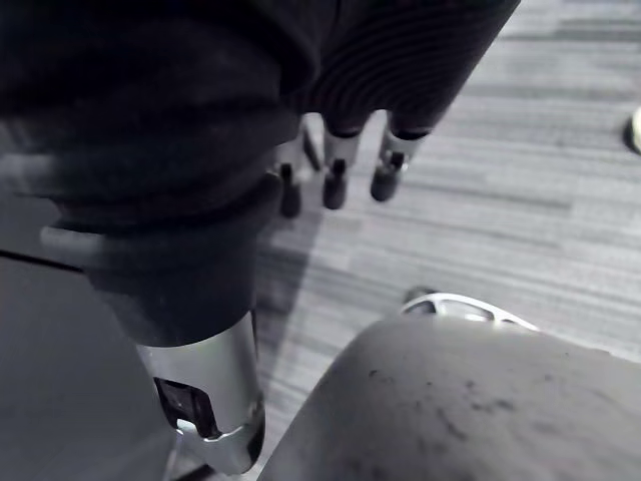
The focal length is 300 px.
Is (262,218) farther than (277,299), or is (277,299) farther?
(277,299)

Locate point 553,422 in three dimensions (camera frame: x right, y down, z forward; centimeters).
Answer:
(6.9, 4.9, 8.6)

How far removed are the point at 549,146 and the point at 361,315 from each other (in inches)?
16.63

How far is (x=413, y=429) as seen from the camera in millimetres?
79

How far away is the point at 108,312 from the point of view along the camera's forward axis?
10.24 inches

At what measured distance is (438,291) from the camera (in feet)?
1.710

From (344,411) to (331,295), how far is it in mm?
501

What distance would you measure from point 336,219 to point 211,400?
1.820 ft

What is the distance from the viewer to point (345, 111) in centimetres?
9.7

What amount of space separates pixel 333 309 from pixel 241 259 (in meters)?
0.534

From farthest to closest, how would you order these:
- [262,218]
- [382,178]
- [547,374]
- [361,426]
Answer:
[382,178] > [547,374] > [361,426] > [262,218]

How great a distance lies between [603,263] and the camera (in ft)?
1.467

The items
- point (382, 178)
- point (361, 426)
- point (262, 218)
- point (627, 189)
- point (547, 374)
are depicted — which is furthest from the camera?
point (627, 189)

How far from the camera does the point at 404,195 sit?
1.871 feet

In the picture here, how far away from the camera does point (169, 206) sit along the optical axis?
51mm

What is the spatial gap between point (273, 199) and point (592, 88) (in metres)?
0.682

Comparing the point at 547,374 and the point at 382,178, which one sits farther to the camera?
the point at 382,178

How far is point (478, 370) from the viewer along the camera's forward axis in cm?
11.1

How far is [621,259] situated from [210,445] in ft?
1.973

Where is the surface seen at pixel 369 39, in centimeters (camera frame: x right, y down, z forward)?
(1.2, -4.5, 6.4)

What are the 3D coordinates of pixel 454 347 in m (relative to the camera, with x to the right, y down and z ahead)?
(0.059, 0.040, 0.126)

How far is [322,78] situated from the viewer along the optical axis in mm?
79

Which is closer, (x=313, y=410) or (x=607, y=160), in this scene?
(x=313, y=410)
